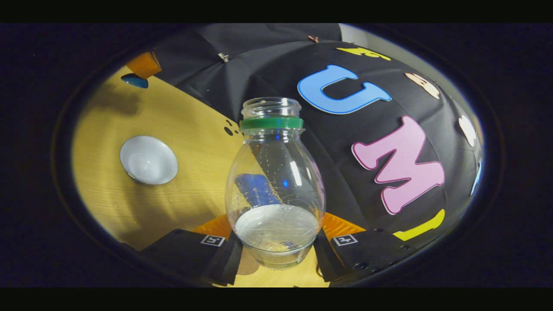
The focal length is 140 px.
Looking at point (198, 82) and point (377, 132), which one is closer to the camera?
point (377, 132)

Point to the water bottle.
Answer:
[276,190]

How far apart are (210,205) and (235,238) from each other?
148 mm

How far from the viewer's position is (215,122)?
389 millimetres

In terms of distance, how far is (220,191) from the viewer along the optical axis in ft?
0.794

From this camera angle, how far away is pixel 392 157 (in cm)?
34.9

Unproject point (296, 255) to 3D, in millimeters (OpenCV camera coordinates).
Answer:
(14, 83, 79)

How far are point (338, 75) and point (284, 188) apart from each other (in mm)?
535

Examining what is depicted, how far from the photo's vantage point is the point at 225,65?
1.313ft

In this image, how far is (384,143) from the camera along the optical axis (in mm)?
359

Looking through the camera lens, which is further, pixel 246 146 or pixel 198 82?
pixel 198 82

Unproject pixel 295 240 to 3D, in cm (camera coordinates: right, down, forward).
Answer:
(1.1, 5.9, 7.3)

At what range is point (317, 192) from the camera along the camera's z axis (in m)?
0.076

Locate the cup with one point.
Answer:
(148, 160)

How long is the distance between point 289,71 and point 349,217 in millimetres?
668

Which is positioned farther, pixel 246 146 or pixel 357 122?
pixel 357 122

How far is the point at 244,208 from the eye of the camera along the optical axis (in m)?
0.072

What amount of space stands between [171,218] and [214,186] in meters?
0.123

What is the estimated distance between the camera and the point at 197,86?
1.509ft
